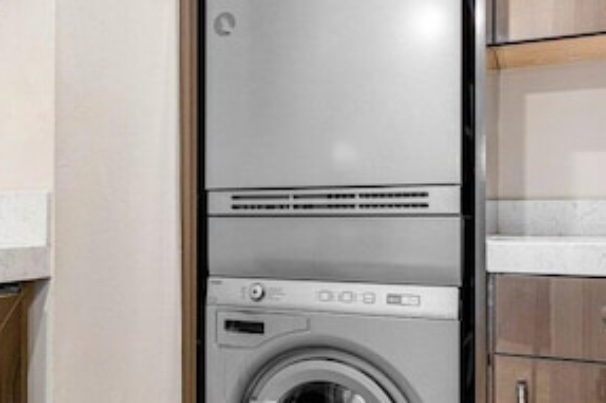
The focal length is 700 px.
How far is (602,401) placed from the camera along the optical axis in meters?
1.64

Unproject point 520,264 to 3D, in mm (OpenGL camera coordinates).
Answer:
(477, -144, -1678)

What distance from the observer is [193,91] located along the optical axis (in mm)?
1937

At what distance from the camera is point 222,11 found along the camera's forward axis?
6.35ft

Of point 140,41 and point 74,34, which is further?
point 140,41

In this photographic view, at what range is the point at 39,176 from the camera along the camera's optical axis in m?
1.41

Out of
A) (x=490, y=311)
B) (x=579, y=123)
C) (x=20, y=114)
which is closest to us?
(x=20, y=114)

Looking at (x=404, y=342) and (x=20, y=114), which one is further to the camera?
(x=404, y=342)

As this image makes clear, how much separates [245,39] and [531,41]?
0.73 meters

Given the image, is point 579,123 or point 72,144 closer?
point 72,144

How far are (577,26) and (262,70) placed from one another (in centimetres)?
78

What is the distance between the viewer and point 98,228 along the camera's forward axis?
156cm

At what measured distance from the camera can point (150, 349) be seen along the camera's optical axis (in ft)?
5.81

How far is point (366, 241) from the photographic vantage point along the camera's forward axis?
1.80 metres

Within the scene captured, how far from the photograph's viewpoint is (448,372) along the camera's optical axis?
1.72m

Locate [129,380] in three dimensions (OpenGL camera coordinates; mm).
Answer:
(-427, -441, -1674)

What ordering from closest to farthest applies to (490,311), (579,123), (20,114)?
(20,114) < (490,311) < (579,123)

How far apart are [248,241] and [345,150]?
1.17 ft

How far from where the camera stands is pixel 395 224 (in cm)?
177

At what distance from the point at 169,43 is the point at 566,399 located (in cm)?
130

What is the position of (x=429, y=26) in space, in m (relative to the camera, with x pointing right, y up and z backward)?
(0.29, 0.42, -1.76)

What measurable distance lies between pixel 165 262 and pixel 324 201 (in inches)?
17.7

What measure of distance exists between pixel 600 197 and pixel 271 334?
1.08 meters
